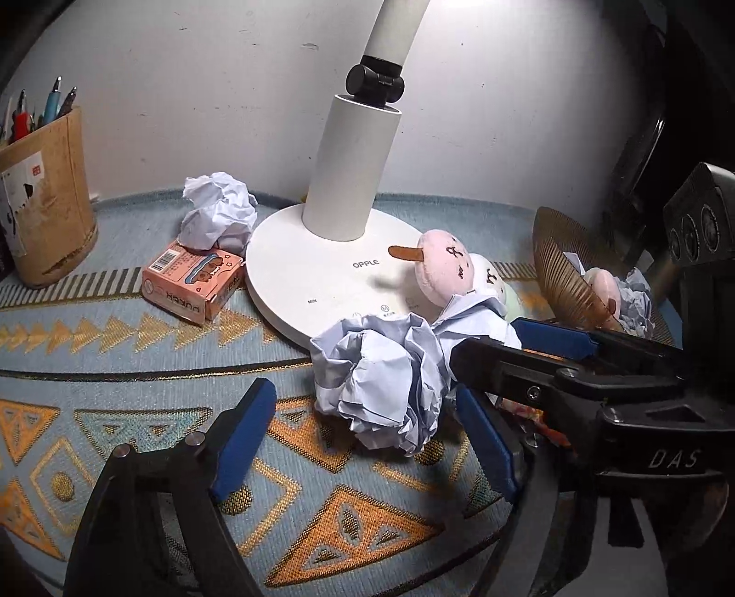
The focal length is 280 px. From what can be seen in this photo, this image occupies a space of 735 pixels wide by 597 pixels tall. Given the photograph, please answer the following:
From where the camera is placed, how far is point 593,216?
408mm

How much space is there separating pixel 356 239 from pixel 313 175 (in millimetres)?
58

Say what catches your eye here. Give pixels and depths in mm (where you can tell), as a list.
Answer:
- small pink box (192, 285): 135 mm
- pen cup (41, 202)
- woven basket (560, 271): 196 mm

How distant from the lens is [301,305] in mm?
153

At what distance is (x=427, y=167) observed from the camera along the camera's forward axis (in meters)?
0.27

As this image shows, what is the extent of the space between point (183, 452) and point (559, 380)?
0.383 ft

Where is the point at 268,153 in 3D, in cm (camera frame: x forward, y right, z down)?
(20.7, -8.2, -13.2)

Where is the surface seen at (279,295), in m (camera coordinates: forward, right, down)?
(0.153, -0.048, -0.006)

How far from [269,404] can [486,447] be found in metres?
0.08

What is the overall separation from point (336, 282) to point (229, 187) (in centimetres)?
9.9

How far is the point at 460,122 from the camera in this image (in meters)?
0.23

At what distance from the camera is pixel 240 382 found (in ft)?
0.43

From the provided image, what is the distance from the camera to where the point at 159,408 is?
0.10 metres

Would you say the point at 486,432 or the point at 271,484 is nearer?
the point at 486,432

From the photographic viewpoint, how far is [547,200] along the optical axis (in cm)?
35.0

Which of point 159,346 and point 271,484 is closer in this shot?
point 271,484

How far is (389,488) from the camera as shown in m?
0.11

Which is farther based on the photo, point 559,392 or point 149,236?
point 149,236
